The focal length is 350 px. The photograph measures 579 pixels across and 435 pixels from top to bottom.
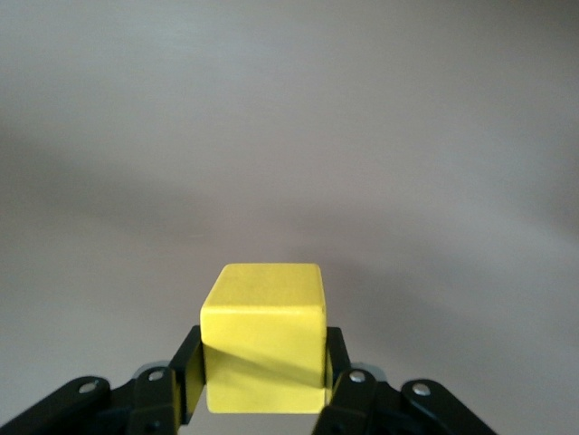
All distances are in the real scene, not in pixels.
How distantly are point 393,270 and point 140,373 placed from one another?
28.3cm

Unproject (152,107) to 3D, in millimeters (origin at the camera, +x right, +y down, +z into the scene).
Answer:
(-133, -107, 333)

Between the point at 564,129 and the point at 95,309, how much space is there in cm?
50.6

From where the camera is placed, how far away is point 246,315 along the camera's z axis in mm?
134

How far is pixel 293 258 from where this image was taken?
35.8 cm

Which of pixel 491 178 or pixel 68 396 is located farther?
pixel 491 178

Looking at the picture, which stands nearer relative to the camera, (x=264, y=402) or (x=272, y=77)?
(x=264, y=402)

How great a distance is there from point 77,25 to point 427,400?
0.397 meters

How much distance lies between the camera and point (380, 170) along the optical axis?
33.4cm

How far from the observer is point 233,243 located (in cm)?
35.9

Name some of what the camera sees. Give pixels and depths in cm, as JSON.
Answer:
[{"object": "block", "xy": [264, 336], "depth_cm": 13.6}]

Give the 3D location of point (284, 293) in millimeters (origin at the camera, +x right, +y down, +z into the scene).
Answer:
(-3, 31, 147)

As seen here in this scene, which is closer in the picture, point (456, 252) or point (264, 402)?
point (264, 402)

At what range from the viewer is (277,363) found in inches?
5.43

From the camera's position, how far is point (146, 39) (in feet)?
1.048

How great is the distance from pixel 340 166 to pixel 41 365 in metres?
0.413

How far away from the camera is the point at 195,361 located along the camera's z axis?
0.440ft

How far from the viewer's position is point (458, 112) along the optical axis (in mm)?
318
